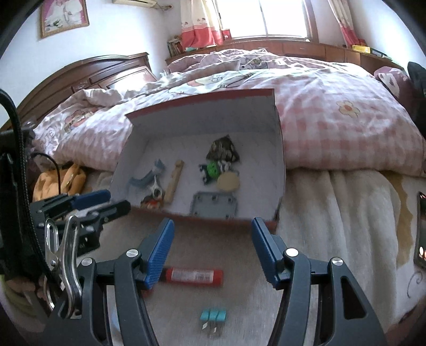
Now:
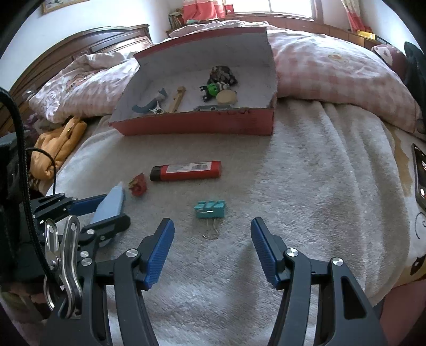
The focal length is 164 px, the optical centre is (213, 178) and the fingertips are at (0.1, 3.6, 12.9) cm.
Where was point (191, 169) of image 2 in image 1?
[194, 278]
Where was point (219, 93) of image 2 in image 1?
[220, 176]
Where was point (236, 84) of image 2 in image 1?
[238, 161]
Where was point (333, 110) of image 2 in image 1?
[341, 183]
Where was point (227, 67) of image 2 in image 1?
[228, 138]
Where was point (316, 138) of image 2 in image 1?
[320, 234]
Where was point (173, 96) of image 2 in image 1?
[171, 171]
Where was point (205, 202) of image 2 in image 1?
[209, 311]
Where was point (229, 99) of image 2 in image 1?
[231, 187]
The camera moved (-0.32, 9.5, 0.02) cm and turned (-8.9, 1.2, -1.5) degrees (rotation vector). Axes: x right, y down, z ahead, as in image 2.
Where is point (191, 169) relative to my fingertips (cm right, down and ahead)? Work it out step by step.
In image 1: (194, 278)
Lens distortion: too large to triangulate
Estimated depth ~ 17.3 cm
Right of the camera = (x - centre x) * depth / focal length = (191 - 213) * 17.3 / 164 = -2.3 cm
Down from the camera = (y - centre y) * depth / focal length = (169 - 178) * 17.3 / 164 = -0.9 cm
Offset = (right, down, depth) - fingertips = (-2.3, -0.9, 17.3) - (0.1, 3.6, 12.9) = (-2.4, -4.5, 4.4) cm
Is that point where the fingertips would close? no
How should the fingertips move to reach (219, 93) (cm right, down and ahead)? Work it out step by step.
In image 1: (220, 176)
Lens distortion: too large to triangulate
Estimated depth ~ 23.3 cm
Right of the camera ~ 1.1 cm
Down from the camera ~ -13.5 cm
Offset = (right, down, depth) - fingertips = (1.1, -13.5, 23.3) - (0.1, 3.6, 12.9) = (1.0, -17.1, 10.4) cm
Is that point where the fingertips would close? no
